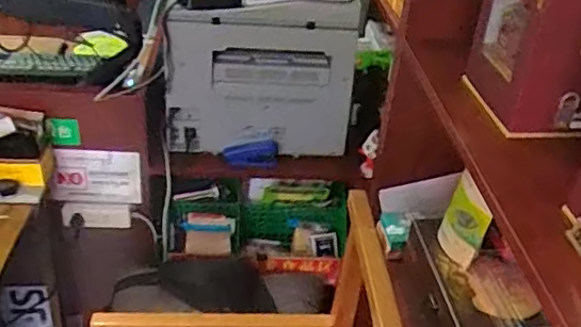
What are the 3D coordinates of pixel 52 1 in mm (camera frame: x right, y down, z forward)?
(-453, -309, 1164)

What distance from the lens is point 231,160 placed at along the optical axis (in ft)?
4.508

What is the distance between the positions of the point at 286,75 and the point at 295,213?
1.051ft

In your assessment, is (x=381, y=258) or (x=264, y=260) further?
(x=264, y=260)

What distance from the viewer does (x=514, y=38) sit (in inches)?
30.17

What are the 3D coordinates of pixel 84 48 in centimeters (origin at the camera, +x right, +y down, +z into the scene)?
(-50.5, -28.2, 150.3)

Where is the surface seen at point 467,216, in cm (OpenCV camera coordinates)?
(26.8, 8.1, 93.4)

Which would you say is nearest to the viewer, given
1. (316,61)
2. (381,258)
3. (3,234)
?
(381,258)

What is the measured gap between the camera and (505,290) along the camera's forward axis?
91.2cm

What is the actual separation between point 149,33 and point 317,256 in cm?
60.7

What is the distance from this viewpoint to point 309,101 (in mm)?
1319

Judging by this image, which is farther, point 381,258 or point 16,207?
point 16,207

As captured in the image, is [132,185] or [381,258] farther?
[132,185]

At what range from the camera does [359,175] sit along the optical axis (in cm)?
137.0

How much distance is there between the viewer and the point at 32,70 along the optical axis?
4.746 feet

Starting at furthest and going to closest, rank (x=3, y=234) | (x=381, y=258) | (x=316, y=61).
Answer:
(x=316, y=61), (x=3, y=234), (x=381, y=258)

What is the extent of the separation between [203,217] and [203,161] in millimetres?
123

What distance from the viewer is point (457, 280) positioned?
0.947 meters

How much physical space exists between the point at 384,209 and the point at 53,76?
2.721 ft

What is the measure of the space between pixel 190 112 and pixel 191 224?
24.1 centimetres

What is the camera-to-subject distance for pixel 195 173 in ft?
4.417

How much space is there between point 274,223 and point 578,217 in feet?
2.807

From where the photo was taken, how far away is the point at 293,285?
4.464 feet
